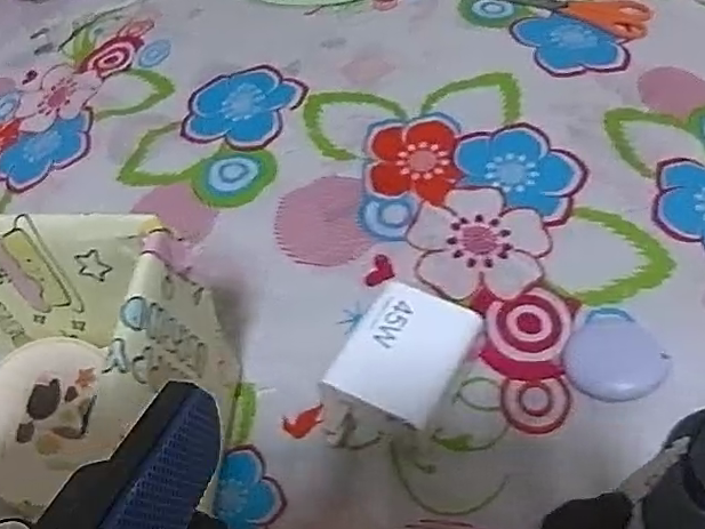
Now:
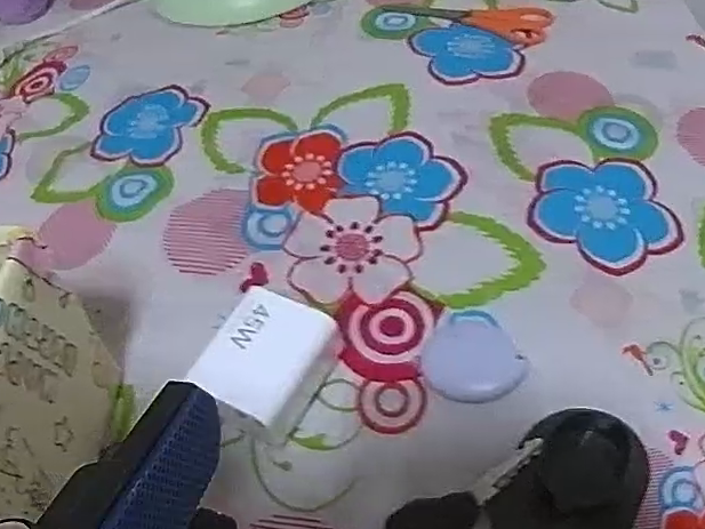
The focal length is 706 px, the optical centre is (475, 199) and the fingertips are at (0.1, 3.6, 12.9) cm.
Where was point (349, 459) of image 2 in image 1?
[496, 461]
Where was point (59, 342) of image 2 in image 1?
[193, 342]
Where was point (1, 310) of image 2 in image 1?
[143, 310]
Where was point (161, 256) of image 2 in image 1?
[273, 246]
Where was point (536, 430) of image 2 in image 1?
[680, 428]
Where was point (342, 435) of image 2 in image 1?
[487, 436]
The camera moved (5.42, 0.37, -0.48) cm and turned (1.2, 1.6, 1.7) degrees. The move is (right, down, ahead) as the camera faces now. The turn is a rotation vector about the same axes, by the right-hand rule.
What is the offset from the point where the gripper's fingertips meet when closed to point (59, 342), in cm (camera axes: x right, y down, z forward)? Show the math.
Same point in image 1: (193, 342)
Lens distortion: too large to triangulate
Depth by eye ~ 23.2 cm
Right of the camera ~ -15.9 cm
Down from the camera ~ 5.5 cm
Offset = (right, down, depth) - fingertips = (-15.9, 5.5, 23.2) - (0.1, 3.6, 12.9) = (-16.0, 1.9, 10.3) cm
If I closed now, would that point be between the fingertips? no
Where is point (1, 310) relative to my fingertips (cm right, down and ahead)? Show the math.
Same point in image 1: (143, 310)
Lens distortion: too large to triangulate
Depth by eye ~ 19.6 cm
Right of the camera ~ -15.9 cm
Down from the camera ~ 3.7 cm
Offset = (right, down, depth) - fingertips = (-15.9, 3.7, 19.6) - (0.1, 3.6, 12.9) = (-16.0, 0.1, 6.7) cm
If I closed now, would that point be between the fingertips? no
